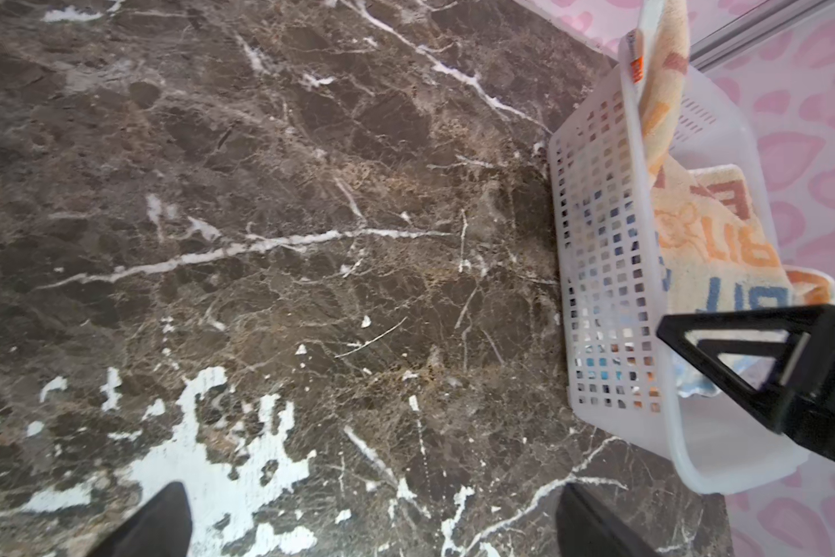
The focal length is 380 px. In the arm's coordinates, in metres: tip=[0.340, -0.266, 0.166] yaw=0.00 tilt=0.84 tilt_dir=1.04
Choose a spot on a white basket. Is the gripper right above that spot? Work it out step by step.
White basket: at (647, 406)
Spot straight below the gripper: (236, 435)
Gap right in the image ≈ 0.278 m
Gap up in the image ≈ 0.010 m
Image right, in the arm's axes = (cos(yaw), sin(yaw)) = (cos(0.00), sin(0.00)) = (1.000, 0.000)
Image up, in the arm's axes = (-sin(yaw), cos(yaw)) = (0.000, 1.000)
Move = gap right × image right + gap up × image up = 0.278 × (1.000, 0.000) + 0.010 × (0.000, 1.000) = (0.278, 0.010) m
Goal = tip + move = (0.340, -0.266) + (0.278, 0.010) = (0.618, -0.256) m
Distance to move = √(0.278² + 0.010²) = 0.278 m
Lined up (within 0.02 m)? 0.278 ≥ 0.02, so no
